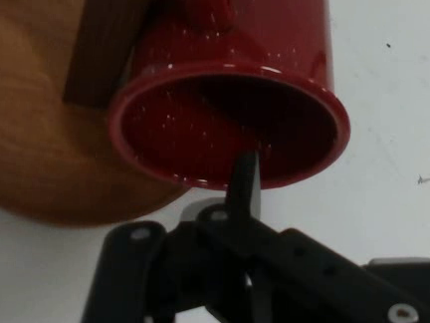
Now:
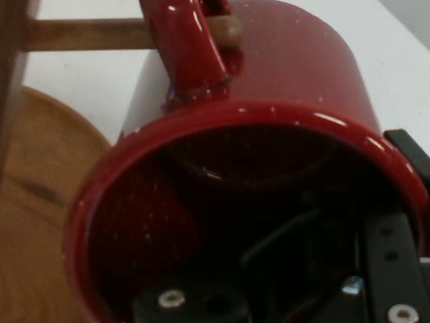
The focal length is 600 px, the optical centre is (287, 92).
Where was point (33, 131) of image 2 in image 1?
hidden
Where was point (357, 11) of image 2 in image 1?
out of view
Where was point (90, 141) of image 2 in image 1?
hidden
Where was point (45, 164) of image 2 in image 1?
hidden
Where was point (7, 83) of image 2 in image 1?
out of view
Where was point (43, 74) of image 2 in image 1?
out of view
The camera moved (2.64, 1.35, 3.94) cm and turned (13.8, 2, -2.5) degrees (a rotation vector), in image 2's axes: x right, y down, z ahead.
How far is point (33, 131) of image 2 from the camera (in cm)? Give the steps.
Same point in image 1: hidden, so can't triangulate
Depth ≈ 30.0 cm
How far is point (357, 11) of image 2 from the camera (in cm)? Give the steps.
Same point in image 1: out of view, so can't triangulate
Depth ≈ 52.3 cm
